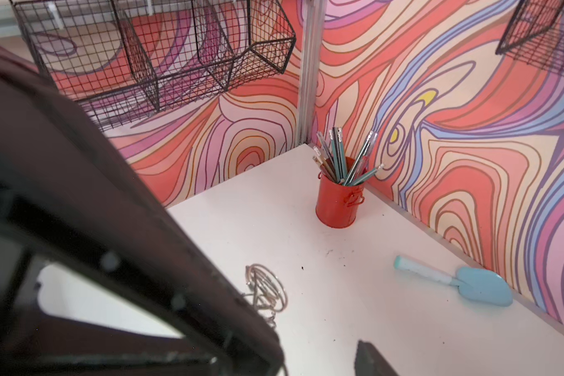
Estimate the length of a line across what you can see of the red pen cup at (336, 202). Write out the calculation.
Physical size ≈ 8.6 cm
Edges: (318, 196), (357, 209)
Size in pixels = √((357 - 318)² + (209 - 196)²) = 41 px
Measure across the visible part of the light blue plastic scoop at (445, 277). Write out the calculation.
Physical size ≈ 20.6 cm
Edges: (394, 266), (511, 291)
Size in pixels = √((511 - 394)² + (291 - 266)²) = 120 px
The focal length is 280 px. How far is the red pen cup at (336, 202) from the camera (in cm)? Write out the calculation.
Depth = focal length × physical size / size in pixels = 280 × 8.6 / 41 = 58.7 cm
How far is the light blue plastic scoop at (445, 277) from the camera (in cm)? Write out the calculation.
Depth = focal length × physical size / size in pixels = 280 × 20.6 / 120 = 48.1 cm
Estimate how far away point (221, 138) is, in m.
0.699
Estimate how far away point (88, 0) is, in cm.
39.0
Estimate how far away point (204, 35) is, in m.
0.529
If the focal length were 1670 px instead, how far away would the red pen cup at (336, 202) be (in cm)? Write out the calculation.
Depth = focal length × physical size / size in pixels = 1670 × 8.6 / 41 = 350.3 cm
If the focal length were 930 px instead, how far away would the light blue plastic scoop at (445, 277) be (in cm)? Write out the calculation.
Depth = focal length × physical size / size in pixels = 930 × 20.6 / 120 = 159.7 cm
